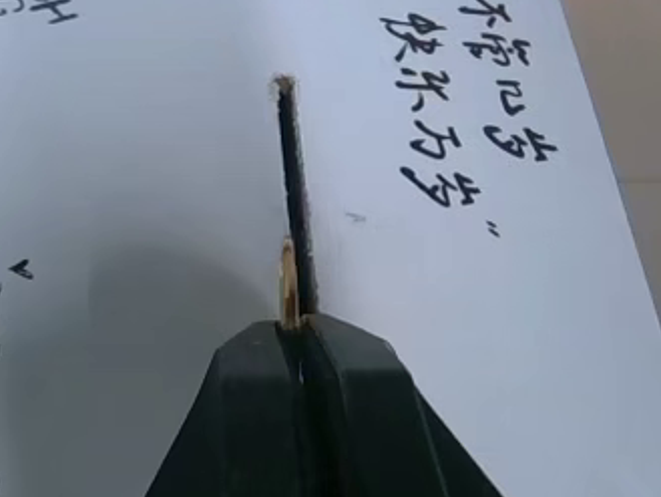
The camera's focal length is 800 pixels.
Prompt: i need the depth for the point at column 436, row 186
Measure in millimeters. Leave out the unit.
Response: 143

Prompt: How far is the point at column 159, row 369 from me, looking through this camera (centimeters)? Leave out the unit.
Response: 11.1

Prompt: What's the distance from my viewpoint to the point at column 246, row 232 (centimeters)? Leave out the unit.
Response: 12.7

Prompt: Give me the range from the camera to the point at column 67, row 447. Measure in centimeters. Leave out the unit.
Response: 10.1

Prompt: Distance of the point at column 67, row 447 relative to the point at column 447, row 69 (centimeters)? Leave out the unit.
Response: 10.1

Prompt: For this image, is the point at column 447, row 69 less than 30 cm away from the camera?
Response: yes

